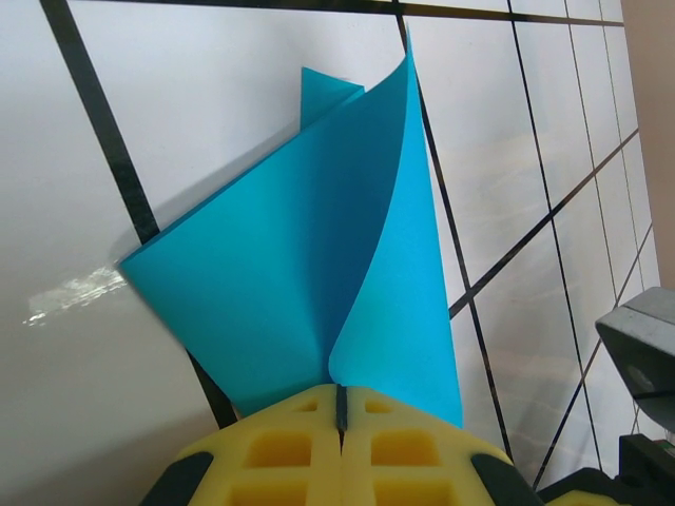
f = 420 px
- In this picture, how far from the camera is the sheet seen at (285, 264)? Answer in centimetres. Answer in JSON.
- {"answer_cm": 8.4}
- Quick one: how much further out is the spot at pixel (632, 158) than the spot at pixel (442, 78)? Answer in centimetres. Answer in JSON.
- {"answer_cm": 23.6}
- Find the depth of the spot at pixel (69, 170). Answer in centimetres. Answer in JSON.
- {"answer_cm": 6.6}
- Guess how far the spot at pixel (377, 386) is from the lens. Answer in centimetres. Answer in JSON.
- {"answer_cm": 9.6}
